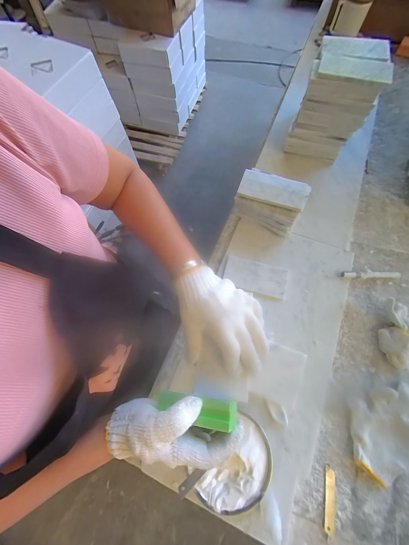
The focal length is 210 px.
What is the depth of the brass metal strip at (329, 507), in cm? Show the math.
Endpoints: (329, 466), (329, 539)
Real size ~ 13.0 cm
Size in pixels = 539 - 466 = 73 px
Distance from the camera = focal length * real size / size in pixels = 210 * 13.0 / 73 = 37.4 cm
